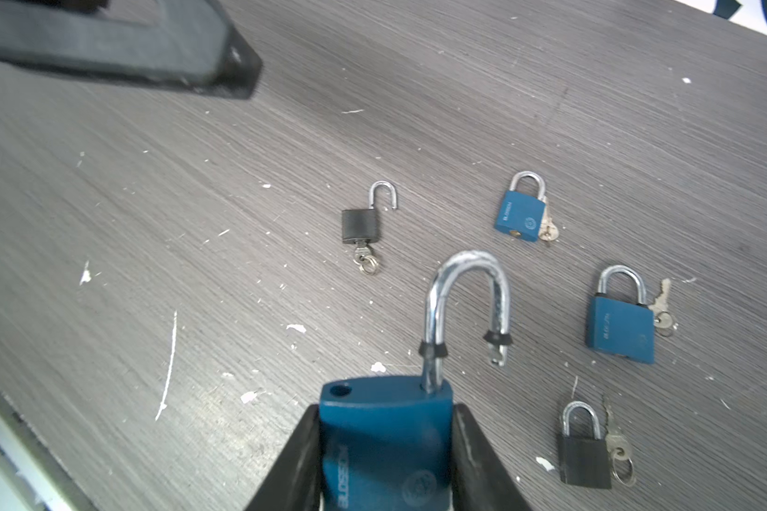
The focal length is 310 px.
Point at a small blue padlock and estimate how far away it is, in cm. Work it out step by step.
Position in the image: (618, 322)
Endpoints: (589, 310), (654, 315)
Size in the image = √((654 − 589)² + (315 − 310)²) = 65 px
Actual size ≈ 4.9 cm
Distance from the camera = focal length × actual size / size in the image = 310 × 4.9 / 65 = 23.4 cm
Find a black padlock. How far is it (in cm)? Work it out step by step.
Position in the image: (584, 465)
Endpoints: (558, 447), (606, 444)
Size in the image = √((606 − 558)² + (447 − 444)²) = 48 px
Actual size ≈ 3.4 cm
Distance from the camera = focal length × actual size / size in the image = 310 × 3.4 / 48 = 22.0 cm
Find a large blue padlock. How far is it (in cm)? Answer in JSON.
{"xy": [386, 419], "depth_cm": 8.2}
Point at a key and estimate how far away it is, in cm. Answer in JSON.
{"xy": [618, 446], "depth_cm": 22.8}
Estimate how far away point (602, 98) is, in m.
0.331
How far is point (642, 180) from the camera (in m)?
0.300
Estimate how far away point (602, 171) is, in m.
0.304
